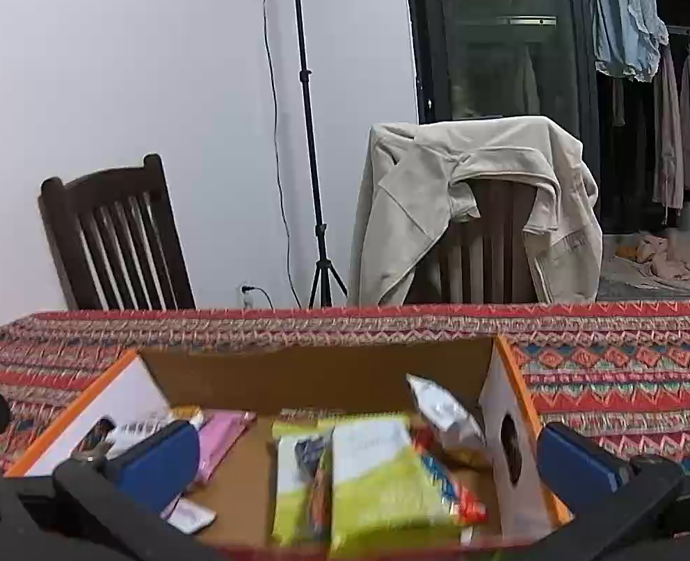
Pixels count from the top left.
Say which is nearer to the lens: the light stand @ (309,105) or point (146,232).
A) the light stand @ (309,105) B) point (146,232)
B) point (146,232)
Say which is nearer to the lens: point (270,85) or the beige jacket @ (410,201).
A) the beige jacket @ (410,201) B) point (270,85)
A) the beige jacket @ (410,201)
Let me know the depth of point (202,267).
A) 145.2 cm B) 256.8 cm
A) 145.2 cm
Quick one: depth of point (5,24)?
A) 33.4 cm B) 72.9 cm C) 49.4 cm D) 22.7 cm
B) 72.9 cm
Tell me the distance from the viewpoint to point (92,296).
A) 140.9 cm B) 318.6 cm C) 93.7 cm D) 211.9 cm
C) 93.7 cm
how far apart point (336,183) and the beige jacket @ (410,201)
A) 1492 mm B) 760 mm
B) 760 mm
